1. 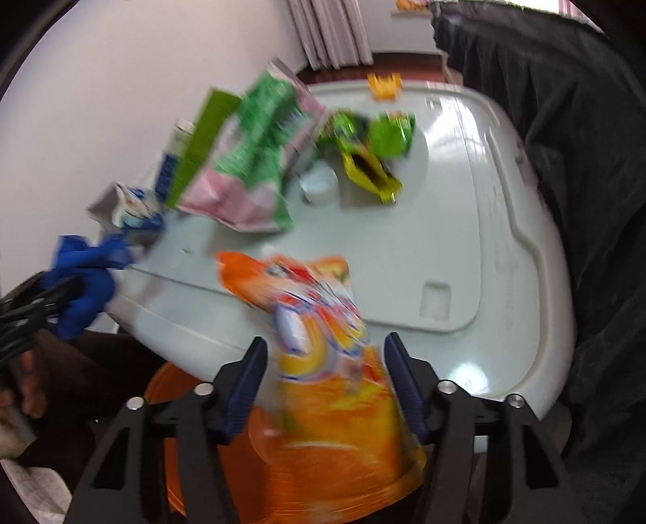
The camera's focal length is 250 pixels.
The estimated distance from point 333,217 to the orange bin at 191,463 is 18.4 cm.
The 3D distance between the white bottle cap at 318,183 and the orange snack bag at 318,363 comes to 15.5 cm.
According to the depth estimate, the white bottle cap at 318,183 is 20.2 cm from the camera.
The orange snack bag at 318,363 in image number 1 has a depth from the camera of 10.2 cm.
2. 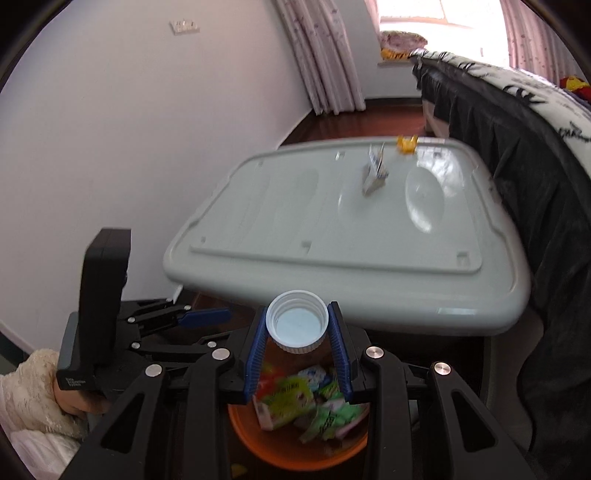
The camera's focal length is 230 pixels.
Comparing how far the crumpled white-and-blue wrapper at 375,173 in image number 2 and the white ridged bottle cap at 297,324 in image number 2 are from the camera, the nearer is the white ridged bottle cap.
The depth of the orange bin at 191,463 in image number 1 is 4.3 cm.
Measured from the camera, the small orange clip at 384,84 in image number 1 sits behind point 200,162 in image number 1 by 5.7 cm.
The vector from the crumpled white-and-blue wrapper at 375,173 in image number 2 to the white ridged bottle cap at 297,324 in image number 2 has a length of 32.8 cm.
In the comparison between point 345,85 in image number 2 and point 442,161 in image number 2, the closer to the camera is point 442,161 in image number 2.
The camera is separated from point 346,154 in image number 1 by 17.4 cm.
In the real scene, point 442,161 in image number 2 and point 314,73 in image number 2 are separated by 187.9 cm, point to point.
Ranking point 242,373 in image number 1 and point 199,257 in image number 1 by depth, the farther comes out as point 199,257 in image number 1.
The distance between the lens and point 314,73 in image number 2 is 156.3 cm.
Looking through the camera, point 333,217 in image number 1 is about 19.4 cm away.
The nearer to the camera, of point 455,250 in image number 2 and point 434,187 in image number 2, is point 455,250 in image number 2.
